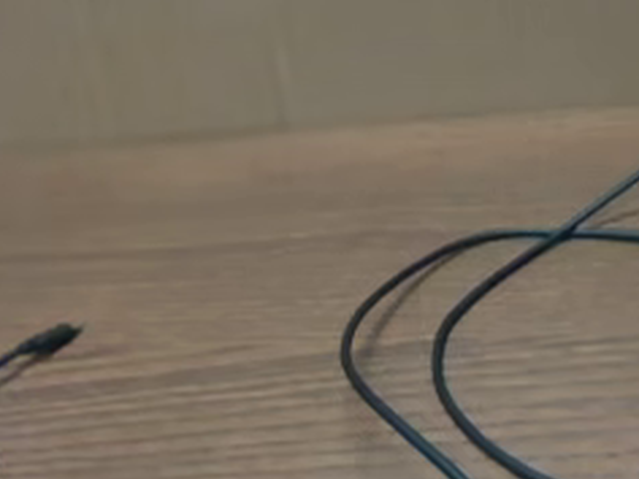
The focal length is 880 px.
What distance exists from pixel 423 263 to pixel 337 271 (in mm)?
48

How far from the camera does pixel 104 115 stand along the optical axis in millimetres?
685

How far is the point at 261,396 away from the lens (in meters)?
0.404

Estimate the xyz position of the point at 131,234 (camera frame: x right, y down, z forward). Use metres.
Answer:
(-0.115, -0.005, 0.558)

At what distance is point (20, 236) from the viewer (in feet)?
1.903

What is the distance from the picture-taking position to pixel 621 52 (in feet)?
1.919

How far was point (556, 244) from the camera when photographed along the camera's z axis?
465 millimetres

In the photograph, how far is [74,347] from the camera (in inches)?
18.13

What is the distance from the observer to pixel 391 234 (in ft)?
1.657

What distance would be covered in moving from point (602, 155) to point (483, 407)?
0.239 metres

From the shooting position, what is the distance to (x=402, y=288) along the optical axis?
45.8 cm

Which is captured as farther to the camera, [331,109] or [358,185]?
[331,109]

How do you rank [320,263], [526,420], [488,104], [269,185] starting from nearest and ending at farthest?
1. [526,420]
2. [320,263]
3. [269,185]
4. [488,104]

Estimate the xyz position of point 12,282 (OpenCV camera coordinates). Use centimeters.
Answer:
(-17.7, 2.4, 52.9)

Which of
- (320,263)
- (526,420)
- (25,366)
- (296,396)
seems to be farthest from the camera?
(320,263)

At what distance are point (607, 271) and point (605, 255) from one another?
15 mm

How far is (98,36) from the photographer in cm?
65.2

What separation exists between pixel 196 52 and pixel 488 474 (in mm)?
410

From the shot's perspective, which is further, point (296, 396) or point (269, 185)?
point (269, 185)

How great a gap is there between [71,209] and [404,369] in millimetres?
293

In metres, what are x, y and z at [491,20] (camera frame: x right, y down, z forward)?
(0.119, -0.152, 0.591)

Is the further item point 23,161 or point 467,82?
point 23,161

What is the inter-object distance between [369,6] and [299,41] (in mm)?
58
